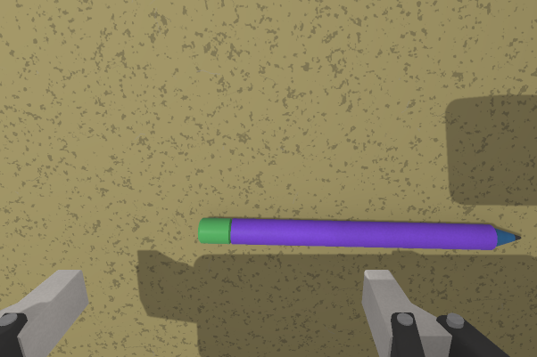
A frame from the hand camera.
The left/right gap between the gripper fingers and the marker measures 5.3 cm right.
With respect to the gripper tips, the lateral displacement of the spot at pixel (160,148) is 3.1 cm left.
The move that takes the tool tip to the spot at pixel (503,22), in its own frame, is 11.0 cm right, 9.8 cm up and 3.4 cm forward.
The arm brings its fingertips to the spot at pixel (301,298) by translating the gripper 3.2 cm right, 3.0 cm down and 3.0 cm forward.
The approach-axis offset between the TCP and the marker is 2.0 cm.
